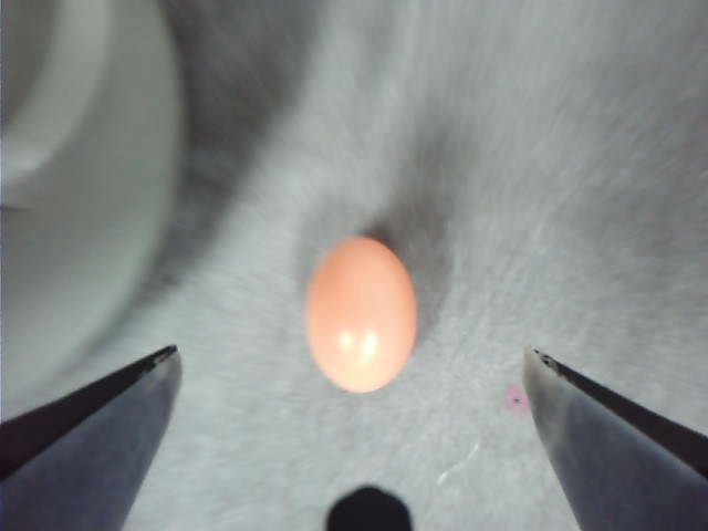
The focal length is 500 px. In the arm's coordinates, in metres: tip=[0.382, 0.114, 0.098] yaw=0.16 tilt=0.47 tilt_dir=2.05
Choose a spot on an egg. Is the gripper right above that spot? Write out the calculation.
Egg: at (360, 312)
Where the gripper would land: (382, 345)
Offset right in the picture ≈ -0.007 m
Offset up in the picture ≈ 0.012 m
Picture right, in the arm's axes = (cos(yaw), sin(yaw)) = (cos(0.16), sin(0.16)) = (0.987, 0.159)
Picture up, in the arm's axes = (-sin(yaw), cos(yaw)) = (-0.159, 0.987)
Move = offset right × picture right + offset up × picture up = -0.007 × (0.987, 0.159) + 0.012 × (-0.159, 0.987) = (-0.009, 0.011) m
Target = tip + move = (0.382, 0.114) + (-0.009, 0.011) = (0.373, 0.125) m
Distance to move = √((-0.009)² + 0.011²) = 0.014 m
Lined up (within 0.02 m)? 0.014 < 0.02, so yes
